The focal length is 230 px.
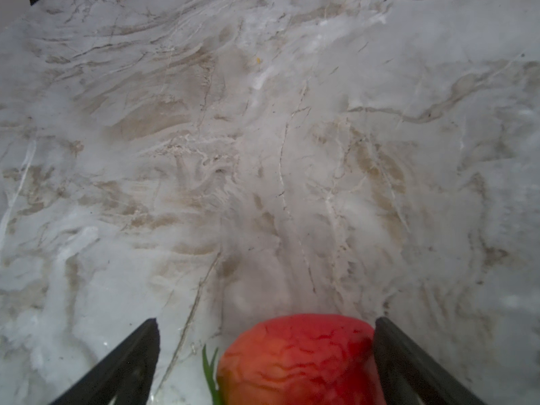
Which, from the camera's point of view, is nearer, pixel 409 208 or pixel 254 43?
pixel 409 208

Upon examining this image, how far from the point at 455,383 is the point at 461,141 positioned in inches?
5.01

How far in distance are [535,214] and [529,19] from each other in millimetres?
134

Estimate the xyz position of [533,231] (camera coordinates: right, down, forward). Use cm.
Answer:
(13.6, 1.4, 12.0)

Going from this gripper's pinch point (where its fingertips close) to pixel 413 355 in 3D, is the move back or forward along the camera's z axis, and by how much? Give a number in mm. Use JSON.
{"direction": "back", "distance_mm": 22}

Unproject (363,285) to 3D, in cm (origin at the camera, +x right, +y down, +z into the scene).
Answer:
(5.0, 4.1, 12.2)

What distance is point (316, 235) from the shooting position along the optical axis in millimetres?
132

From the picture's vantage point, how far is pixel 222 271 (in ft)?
0.43

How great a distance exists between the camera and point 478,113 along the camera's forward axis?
14.2cm

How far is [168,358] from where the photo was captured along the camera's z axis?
0.402ft

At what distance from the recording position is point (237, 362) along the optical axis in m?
0.08

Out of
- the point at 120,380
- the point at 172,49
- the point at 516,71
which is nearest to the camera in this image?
the point at 120,380

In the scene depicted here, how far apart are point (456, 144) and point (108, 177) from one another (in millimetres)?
228

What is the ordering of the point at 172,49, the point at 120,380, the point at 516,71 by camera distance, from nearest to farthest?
the point at 120,380, the point at 516,71, the point at 172,49

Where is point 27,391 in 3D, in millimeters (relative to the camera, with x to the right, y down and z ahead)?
(-134, 98, 126)

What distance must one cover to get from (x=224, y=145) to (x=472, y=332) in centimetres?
16.6

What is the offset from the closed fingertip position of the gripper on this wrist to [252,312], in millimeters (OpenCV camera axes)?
(-7, 7, 29)

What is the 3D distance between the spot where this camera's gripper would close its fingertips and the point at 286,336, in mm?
14

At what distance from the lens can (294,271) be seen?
12.8 cm

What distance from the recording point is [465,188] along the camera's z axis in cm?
13.0

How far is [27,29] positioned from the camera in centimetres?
22.0

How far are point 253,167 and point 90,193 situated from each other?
0.381ft

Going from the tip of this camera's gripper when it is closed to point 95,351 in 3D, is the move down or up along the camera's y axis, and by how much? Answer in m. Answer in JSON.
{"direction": "down", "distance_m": 0.029}

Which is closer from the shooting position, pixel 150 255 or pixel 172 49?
pixel 150 255

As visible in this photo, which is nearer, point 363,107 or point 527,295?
point 527,295

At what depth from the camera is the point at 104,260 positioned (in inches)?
5.61

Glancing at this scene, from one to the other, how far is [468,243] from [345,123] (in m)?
0.09
